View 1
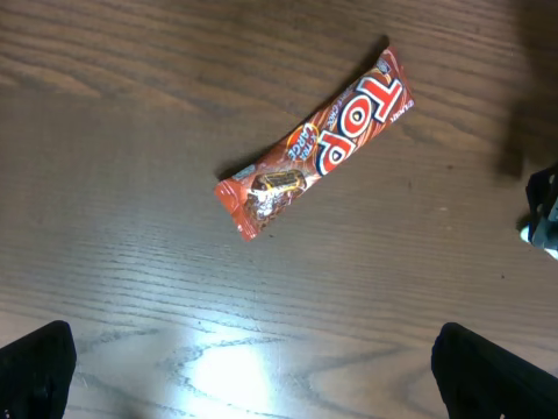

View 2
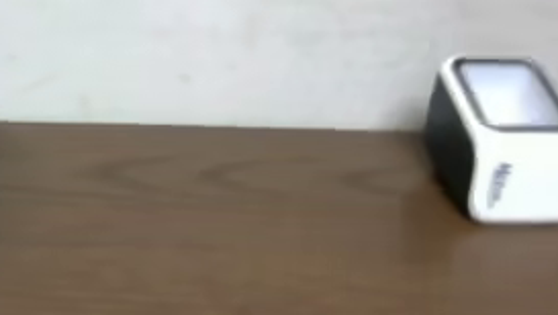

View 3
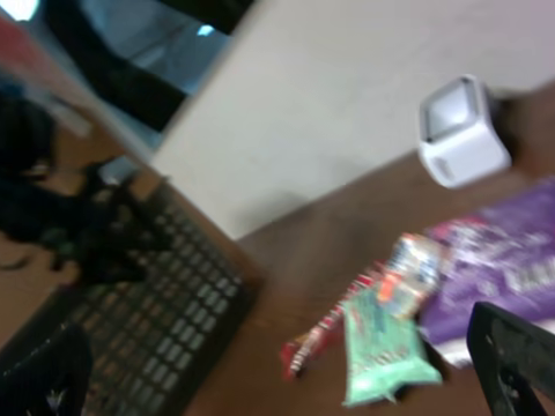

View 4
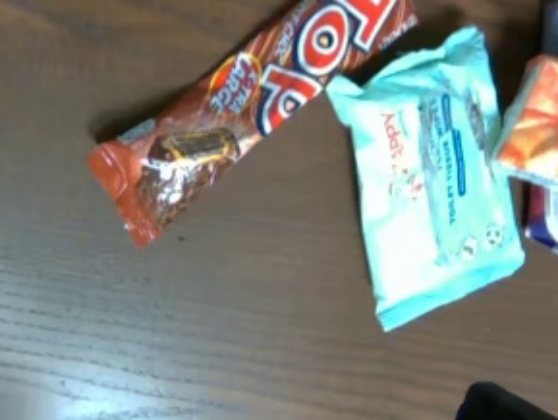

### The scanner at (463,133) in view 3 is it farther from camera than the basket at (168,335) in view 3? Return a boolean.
False

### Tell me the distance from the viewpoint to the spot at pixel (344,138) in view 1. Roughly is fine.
Its depth is about 0.29 m.

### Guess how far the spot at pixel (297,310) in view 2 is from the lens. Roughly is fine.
0.40 m, roughly.

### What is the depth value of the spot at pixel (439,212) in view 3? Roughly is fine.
The depth is 0.48 m.

